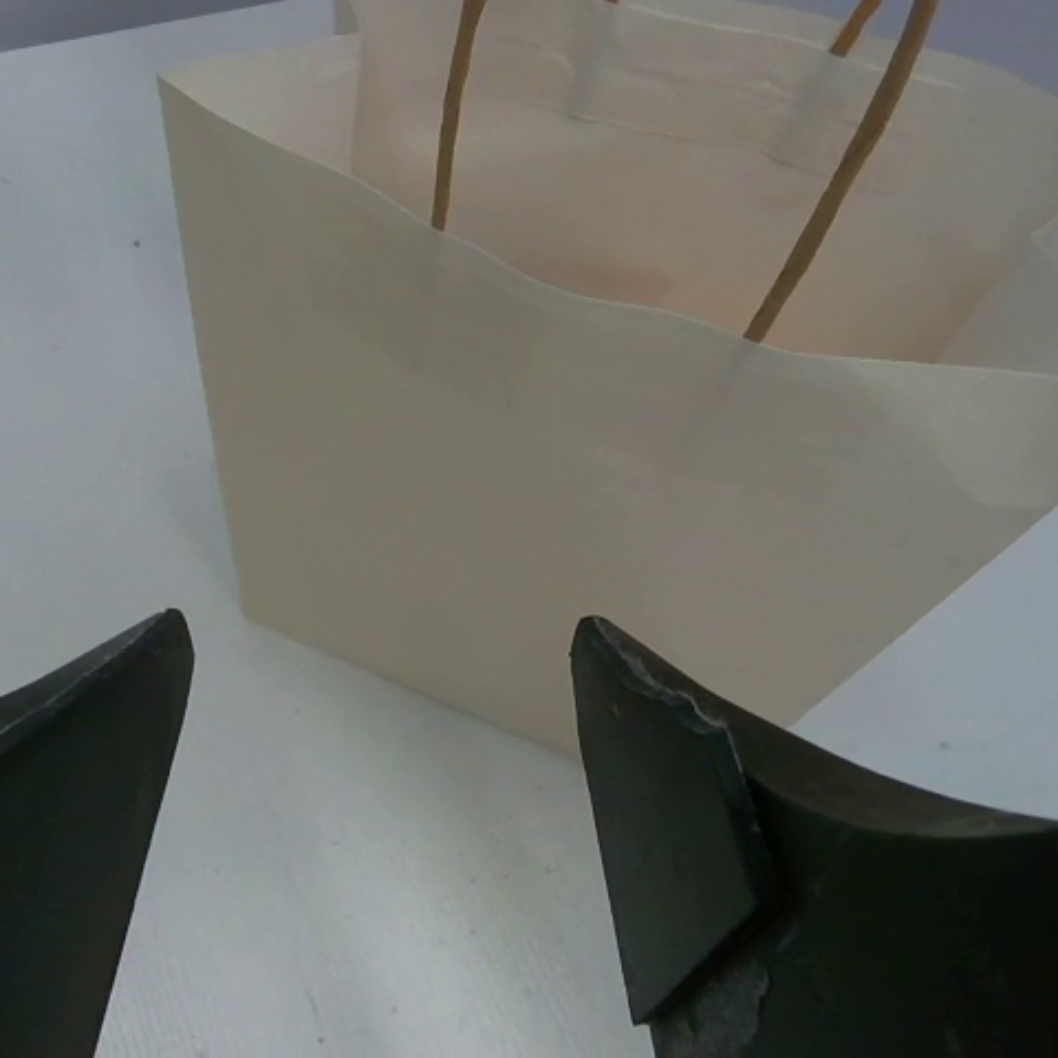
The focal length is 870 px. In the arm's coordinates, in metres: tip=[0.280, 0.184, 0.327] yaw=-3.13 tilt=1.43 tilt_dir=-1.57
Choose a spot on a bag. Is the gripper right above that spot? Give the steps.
Bag: at (497, 428)
Going straight down, the gripper lands at: (346, 905)
Gap right in the picture ≈ 0.034 m
Gap up in the picture ≈ 0.095 m
Picture right, in the arm's axes = (cos(yaw), sin(yaw)) = (cos(-3.13), sin(-3.13)) = (-1.000, -0.012)
Picture up, in the arm's axes = (-sin(yaw), cos(yaw)) = (0.012, -1.000)
Move = gap right × picture right + gap up × picture up = 0.034 × (-1.000, -0.012) + 0.095 × (0.012, -1.000) = (-0.033, -0.095) m
New position = tip + move = (0.280, 0.184) + (-0.033, -0.095) = (0.247, 0.089) m
Length of the move = √((-0.033)² + (-0.095)²) = 0.101 m
Lined up (within 0.02 m)? 0.101 ≥ 0.02, so no
